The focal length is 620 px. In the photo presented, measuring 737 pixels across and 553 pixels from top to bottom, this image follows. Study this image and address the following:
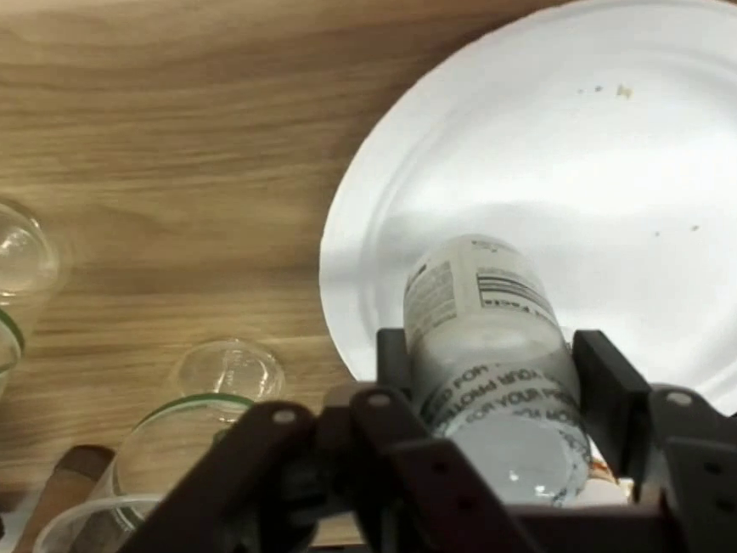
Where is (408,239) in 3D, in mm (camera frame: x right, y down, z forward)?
(17, -16, 266)

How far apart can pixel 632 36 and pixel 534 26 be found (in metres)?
0.032

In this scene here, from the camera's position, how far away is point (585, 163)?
0.246 m

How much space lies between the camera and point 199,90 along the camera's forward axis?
0.235 meters

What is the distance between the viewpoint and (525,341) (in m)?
0.152

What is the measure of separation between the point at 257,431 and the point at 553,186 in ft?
0.593

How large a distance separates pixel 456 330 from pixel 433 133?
106 millimetres

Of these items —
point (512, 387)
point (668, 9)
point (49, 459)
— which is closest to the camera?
point (512, 387)

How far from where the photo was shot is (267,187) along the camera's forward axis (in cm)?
25.6

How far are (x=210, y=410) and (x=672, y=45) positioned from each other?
21.4cm

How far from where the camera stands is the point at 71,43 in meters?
0.226

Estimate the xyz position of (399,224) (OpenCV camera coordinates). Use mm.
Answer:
(13, -22, 262)

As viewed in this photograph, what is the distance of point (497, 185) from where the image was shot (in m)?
0.252

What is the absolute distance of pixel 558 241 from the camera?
0.266 m

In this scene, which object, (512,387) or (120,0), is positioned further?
(120,0)

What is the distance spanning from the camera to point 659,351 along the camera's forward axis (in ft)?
0.930

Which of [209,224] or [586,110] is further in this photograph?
[209,224]

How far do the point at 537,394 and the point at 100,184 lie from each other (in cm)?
19.9

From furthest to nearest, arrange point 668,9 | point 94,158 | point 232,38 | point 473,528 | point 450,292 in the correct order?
point 94,158 > point 232,38 > point 668,9 > point 450,292 > point 473,528

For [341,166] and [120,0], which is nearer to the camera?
[120,0]

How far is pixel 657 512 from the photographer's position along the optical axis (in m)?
0.096

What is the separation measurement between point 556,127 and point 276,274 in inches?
5.26

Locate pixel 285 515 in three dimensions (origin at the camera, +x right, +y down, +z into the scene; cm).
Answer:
(-1.5, 4.4, 11.5)
